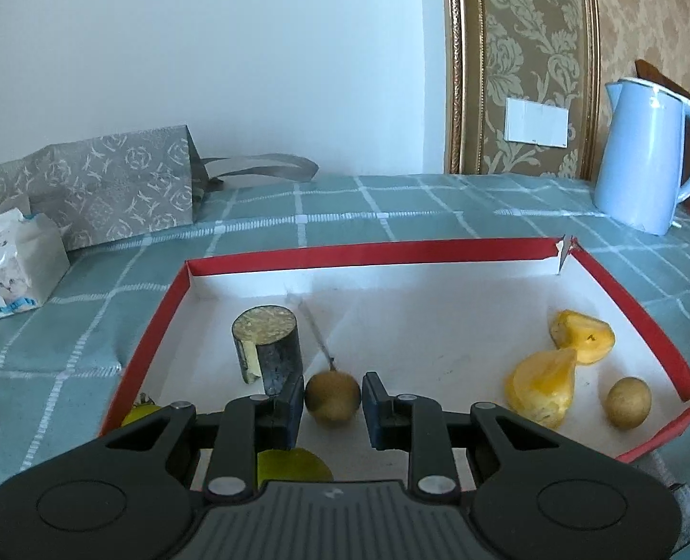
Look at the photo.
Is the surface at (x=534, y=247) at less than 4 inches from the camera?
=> no
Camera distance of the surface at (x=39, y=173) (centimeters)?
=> The camera is 30 centimeters from the surface at (x=39, y=173).
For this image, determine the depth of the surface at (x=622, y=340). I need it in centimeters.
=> Roughly 20 centimeters from the viewpoint.
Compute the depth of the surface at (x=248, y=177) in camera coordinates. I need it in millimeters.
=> Maybe 505 millimeters.
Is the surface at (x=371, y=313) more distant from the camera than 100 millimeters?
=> yes
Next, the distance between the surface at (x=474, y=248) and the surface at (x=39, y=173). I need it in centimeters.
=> Somewhere around 48 centimeters.
